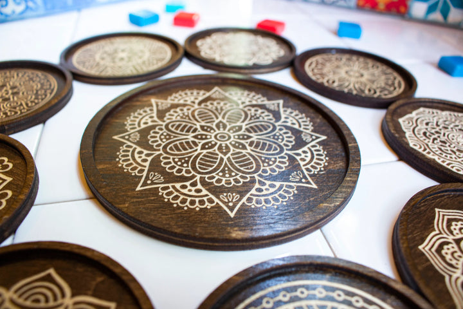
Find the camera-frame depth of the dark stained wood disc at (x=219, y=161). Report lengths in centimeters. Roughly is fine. 19 centimeters
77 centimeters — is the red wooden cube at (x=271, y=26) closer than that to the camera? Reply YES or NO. YES
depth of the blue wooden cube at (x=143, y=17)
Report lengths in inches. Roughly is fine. 12 inches
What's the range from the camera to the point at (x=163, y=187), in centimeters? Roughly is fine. 17 centimeters
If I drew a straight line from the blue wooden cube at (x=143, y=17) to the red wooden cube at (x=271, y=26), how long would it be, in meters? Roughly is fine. 0.09 meters
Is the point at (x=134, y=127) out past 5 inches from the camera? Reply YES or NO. YES
